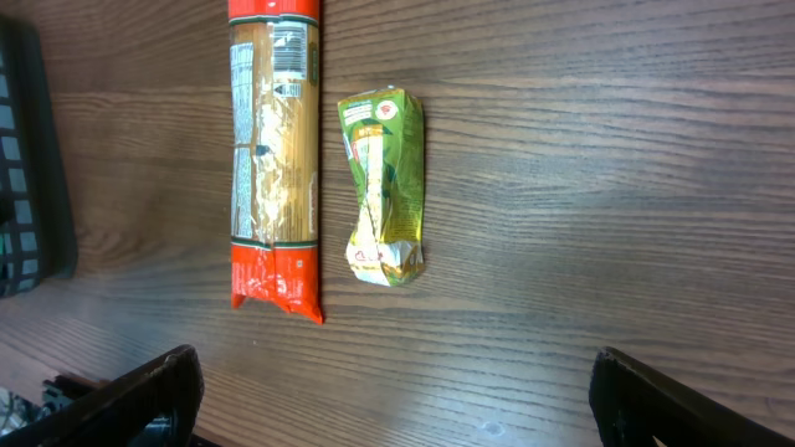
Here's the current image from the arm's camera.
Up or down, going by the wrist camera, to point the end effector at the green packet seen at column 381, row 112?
Nudge it up.

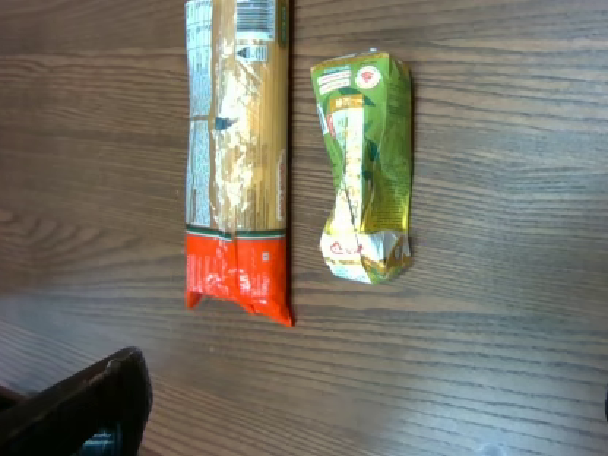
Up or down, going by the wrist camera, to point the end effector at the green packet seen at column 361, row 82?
Nudge it up.

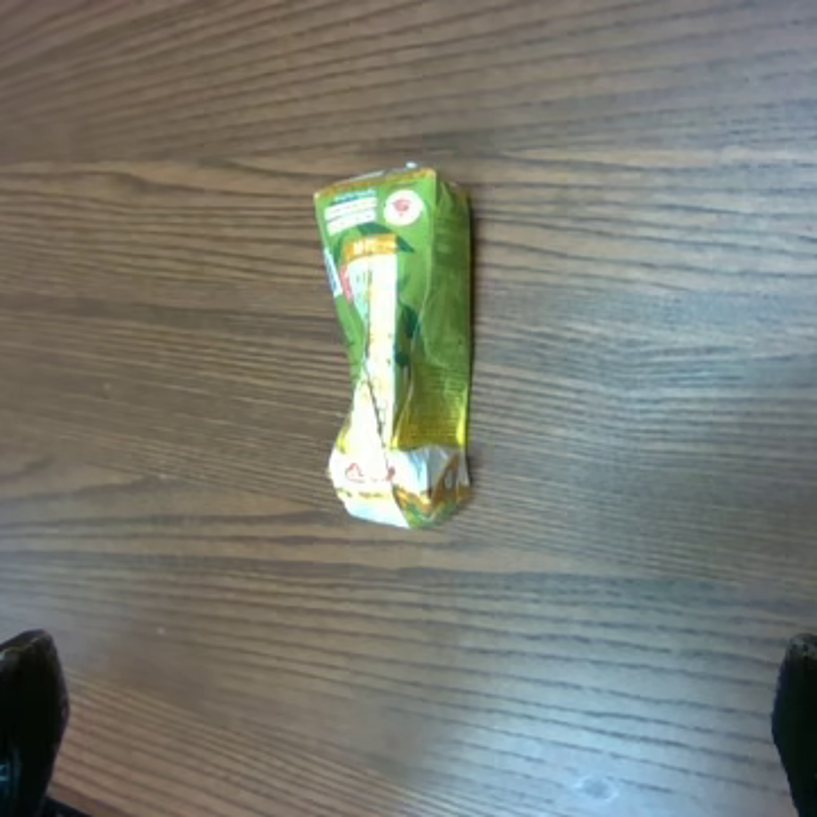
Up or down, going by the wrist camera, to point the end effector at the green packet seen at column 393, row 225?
Nudge it up.

